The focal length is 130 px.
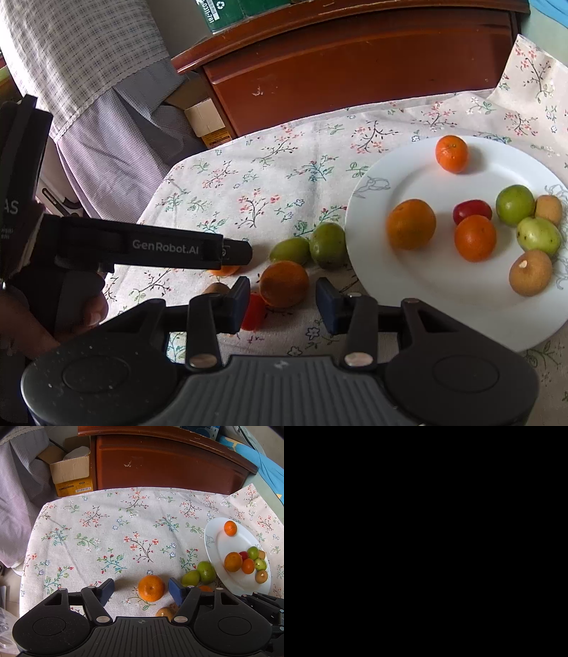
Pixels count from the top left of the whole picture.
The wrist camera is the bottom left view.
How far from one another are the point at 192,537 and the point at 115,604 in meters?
0.174

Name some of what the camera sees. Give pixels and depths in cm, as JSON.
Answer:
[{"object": "mandarin", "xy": [151, 590], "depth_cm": 14.6}]

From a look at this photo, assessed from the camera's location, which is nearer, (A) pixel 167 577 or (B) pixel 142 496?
(A) pixel 167 577

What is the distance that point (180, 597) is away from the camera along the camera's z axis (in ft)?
0.368

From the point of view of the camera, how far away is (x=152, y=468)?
0.805 feet

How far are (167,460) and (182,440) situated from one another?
59 mm

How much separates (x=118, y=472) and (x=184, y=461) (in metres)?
0.149

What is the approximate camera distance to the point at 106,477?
241 millimetres

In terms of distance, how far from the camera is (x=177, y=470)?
257 millimetres

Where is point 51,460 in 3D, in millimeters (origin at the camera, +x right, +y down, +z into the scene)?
(-289, -280, 275)

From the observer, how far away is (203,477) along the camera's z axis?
28.1cm

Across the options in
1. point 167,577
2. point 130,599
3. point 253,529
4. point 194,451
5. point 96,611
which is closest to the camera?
point 96,611

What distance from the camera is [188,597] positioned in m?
0.088

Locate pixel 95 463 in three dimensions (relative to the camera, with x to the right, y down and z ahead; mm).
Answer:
(-94, -171, 214)

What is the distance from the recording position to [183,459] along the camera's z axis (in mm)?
232

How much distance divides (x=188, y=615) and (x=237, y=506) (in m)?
0.432

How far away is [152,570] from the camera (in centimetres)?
18.4

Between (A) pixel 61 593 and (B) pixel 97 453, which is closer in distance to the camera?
(A) pixel 61 593
